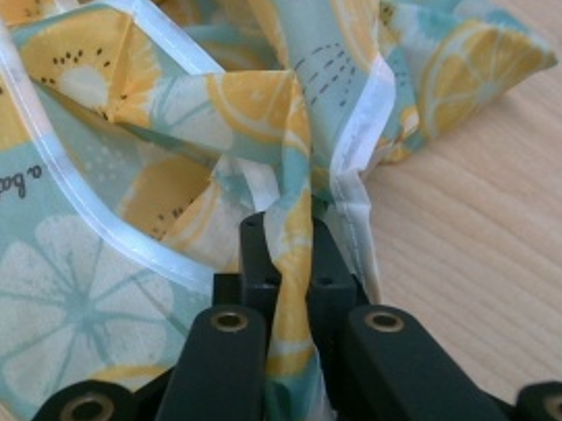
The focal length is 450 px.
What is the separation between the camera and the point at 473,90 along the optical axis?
0.160 metres

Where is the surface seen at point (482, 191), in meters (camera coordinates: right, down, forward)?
(0.070, -0.006, 0.164)

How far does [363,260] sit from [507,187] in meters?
0.096

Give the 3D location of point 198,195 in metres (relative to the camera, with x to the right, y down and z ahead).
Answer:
(-0.025, -0.004, 0.136)

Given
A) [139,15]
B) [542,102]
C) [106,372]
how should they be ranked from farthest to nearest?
[542,102] → [139,15] → [106,372]

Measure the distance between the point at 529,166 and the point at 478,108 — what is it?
29mm

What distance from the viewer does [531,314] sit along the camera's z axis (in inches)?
5.79

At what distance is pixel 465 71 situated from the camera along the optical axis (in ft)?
0.505

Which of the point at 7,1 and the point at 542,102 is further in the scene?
the point at 542,102

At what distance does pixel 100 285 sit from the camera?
0.106 metres

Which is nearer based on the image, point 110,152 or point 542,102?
point 110,152

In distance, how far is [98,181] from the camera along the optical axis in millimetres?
131

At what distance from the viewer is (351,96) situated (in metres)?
0.097

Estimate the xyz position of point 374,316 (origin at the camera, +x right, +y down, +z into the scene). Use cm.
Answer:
(1.5, 1.7, 7.3)

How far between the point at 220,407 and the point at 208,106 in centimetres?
8.0

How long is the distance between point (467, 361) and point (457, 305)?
0.055 ft

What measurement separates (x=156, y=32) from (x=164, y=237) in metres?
0.059

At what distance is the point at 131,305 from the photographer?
4.13 inches

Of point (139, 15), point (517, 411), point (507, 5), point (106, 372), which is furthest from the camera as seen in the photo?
point (507, 5)

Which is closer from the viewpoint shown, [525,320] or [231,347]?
[231,347]

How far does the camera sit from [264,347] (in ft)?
0.216

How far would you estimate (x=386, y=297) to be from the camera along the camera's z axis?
0.467 feet

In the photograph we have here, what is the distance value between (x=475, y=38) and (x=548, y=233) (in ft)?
0.229
